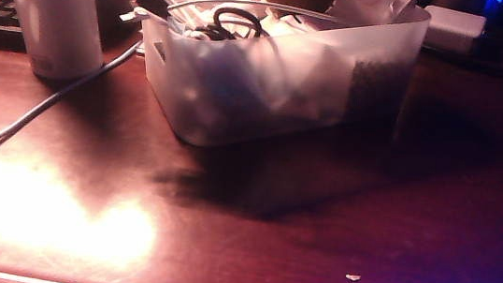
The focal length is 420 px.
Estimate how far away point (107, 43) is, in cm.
46.5
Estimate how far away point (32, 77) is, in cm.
39.2
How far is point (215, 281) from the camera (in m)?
0.232
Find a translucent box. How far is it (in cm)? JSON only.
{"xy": [236, 90], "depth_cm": 30.4}
